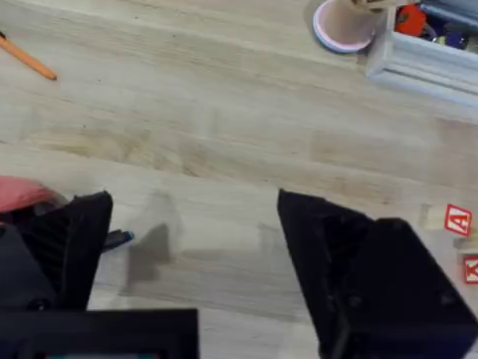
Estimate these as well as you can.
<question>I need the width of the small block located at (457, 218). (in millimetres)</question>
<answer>28 mm</answer>
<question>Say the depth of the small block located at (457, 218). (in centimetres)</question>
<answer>39.5 cm</answer>
